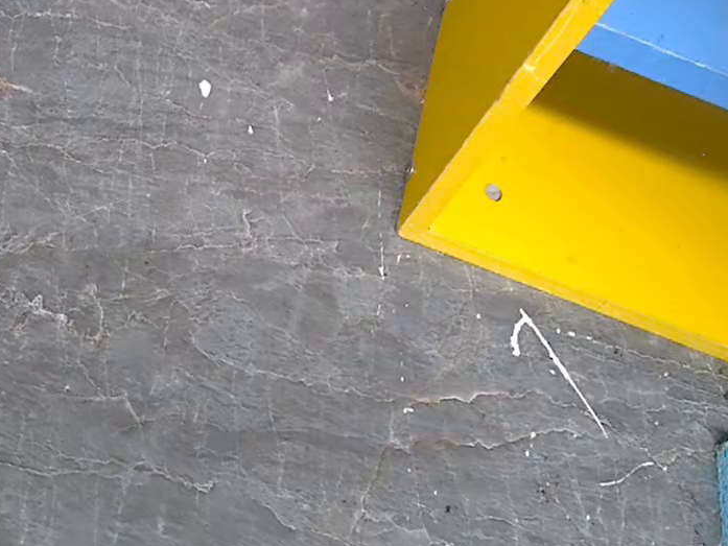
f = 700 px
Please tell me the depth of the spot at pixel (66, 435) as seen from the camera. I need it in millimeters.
278 millimeters
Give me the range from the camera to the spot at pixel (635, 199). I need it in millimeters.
432 millimeters
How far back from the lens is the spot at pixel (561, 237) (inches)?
16 inches
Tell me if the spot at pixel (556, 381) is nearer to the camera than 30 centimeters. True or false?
False
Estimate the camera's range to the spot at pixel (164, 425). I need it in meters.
0.30 meters
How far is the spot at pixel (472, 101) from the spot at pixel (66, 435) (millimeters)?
225 millimeters
